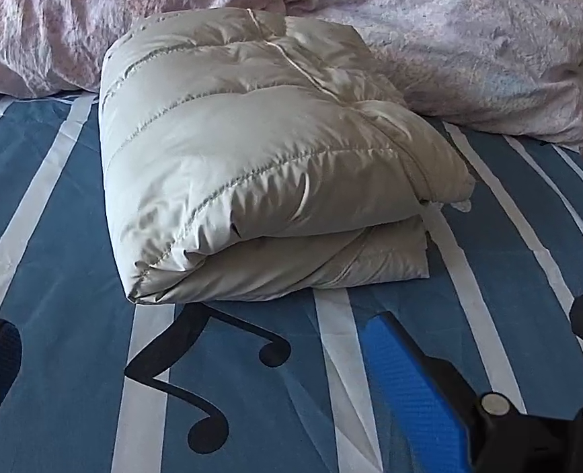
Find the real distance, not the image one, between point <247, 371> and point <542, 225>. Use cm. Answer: 39.4
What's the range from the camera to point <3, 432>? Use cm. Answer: 18.2
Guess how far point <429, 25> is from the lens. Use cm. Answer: 50.6
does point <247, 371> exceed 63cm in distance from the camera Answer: No
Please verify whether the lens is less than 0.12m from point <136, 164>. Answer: No
